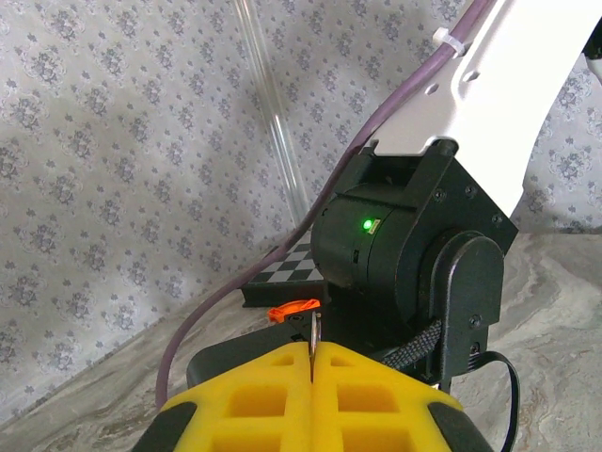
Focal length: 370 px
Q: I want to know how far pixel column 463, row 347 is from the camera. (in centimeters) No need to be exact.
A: 15
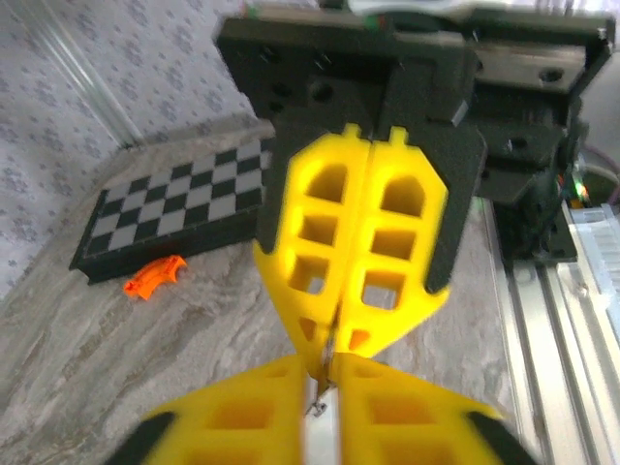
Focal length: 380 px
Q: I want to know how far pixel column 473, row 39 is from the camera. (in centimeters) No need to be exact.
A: 10
